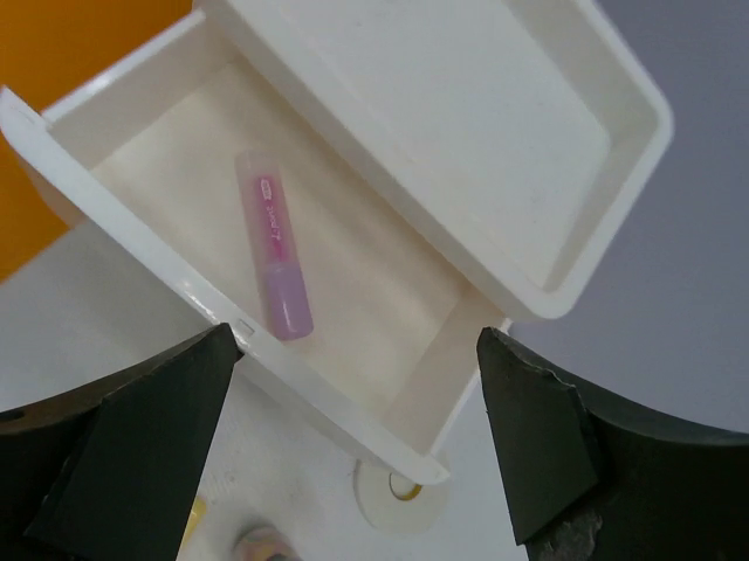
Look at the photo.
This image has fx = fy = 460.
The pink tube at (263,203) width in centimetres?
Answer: 2.3 cm
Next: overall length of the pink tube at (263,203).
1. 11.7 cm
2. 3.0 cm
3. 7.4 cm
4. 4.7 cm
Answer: 1
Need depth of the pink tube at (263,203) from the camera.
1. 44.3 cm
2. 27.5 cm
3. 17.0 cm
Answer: 2
